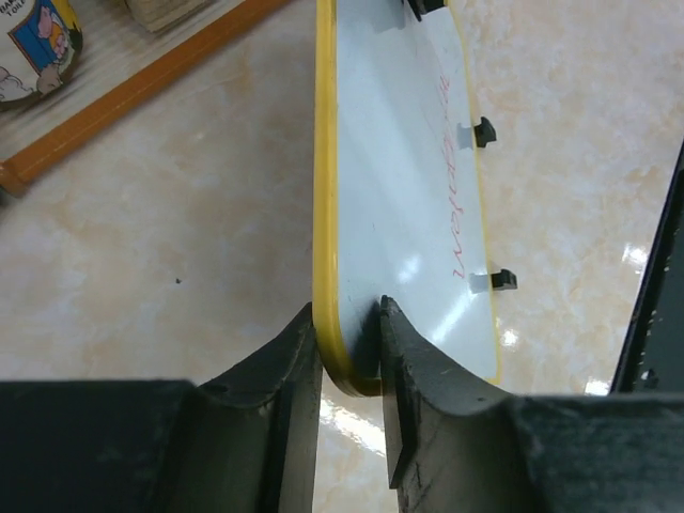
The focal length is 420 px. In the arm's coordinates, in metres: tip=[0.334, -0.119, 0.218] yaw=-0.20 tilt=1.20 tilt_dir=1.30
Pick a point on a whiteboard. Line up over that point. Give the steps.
Whiteboard: at (395, 160)
Spot straight below the gripper: (350, 310)
Error right in the image ~ 0.024 m
Error up in the image ~ 0.073 m
Image right, in the arm's axes = (cos(yaw), sin(yaw)) = (cos(-0.20), sin(-0.20)) = (0.980, -0.199)
Image up, in the arm's axes = (-sin(yaw), cos(yaw)) = (0.199, 0.980)
Move = error right * image right + error up * image up = 0.024 * (0.980, -0.199) + 0.073 * (0.199, 0.980) = (0.038, 0.067) m
Target = tip + move = (0.334, -0.119) + (0.038, 0.067) = (0.372, -0.052) m
Length of the move = sqrt(0.038**2 + 0.067**2) = 0.077 m
Lined up before the move (within 0.02 m)? 0.077 >= 0.02, so no
